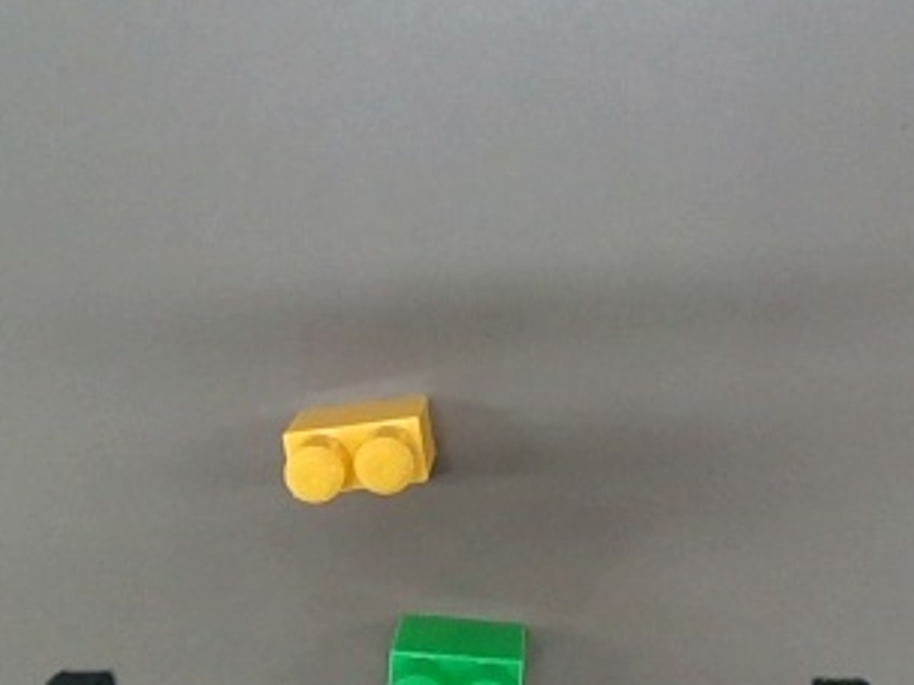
In real life, the yellow block is about 63 millimetres long.
In camera coordinates, the yellow block has a depth of 524 millimetres.
